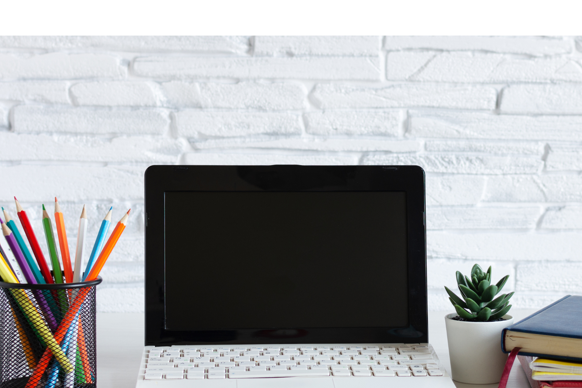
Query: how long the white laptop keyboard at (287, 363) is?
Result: 0.256 metres.
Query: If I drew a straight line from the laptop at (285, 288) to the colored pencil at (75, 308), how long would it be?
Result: 0.196 metres.
